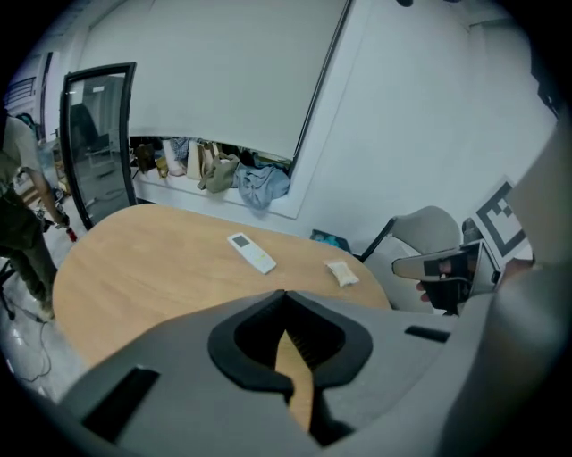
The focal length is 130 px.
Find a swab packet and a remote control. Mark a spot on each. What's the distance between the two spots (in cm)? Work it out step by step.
Swab packet: at (340, 272), depth: about 37.0 cm
Remote control: at (252, 253), depth: about 34.1 cm
Offset across the image: about 25.8 cm
Depth offset = 37.0 - 34.1 = 2.9 cm
Total distance = sqrt(offset across the image^2 + depth offset^2) = sqrt(25.8^2 + 2.9^2) = 26.0 cm
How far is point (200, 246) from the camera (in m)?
0.33
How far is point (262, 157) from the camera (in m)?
1.24
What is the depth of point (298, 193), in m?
0.82
